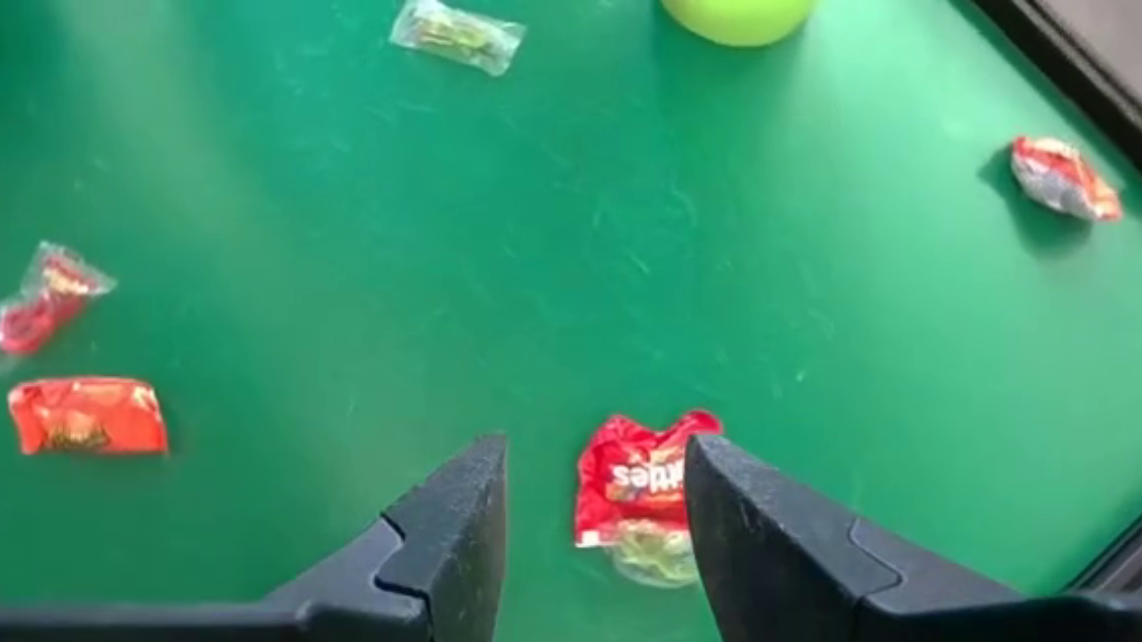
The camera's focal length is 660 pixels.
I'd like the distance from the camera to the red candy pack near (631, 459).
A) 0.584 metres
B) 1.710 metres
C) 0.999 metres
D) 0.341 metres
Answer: D
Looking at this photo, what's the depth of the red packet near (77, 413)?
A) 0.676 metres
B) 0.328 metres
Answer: B
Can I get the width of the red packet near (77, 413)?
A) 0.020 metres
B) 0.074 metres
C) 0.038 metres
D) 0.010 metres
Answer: C
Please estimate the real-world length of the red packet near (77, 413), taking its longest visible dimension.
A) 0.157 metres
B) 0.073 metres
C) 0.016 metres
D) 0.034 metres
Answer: B
